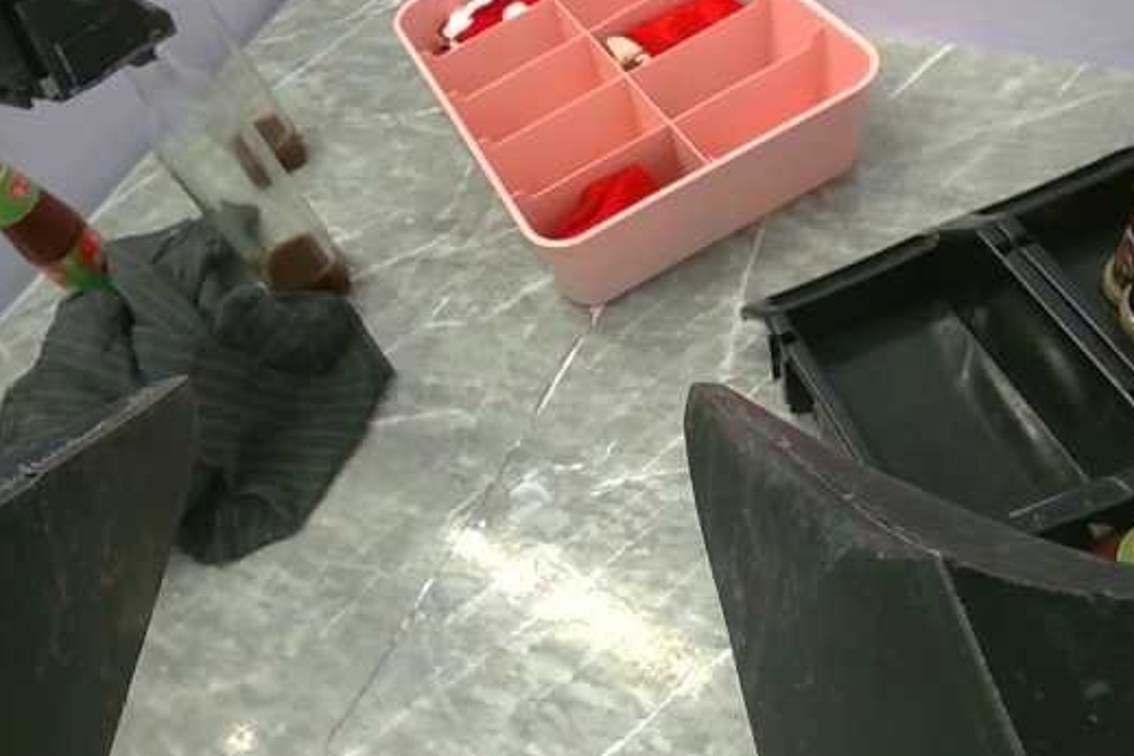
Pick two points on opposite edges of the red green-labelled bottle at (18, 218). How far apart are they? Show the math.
True span: about 4.3 cm
Edge pixels: (6, 235), (42, 189)
Apparent span = sqrt((42 - 6)^2 + (235 - 189)^2) = 58 px
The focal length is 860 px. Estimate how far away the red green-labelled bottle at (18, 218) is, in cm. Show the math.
Depth = focal length * true span / apparent span = 860 * 4.3 / 58 = 63.8 cm
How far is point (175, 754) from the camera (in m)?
0.493
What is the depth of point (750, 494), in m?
0.115
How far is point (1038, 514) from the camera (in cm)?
34.5
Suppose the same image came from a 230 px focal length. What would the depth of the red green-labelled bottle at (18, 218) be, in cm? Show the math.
Depth = focal length * true span / apparent span = 230 * 4.3 / 58 = 17.1 cm
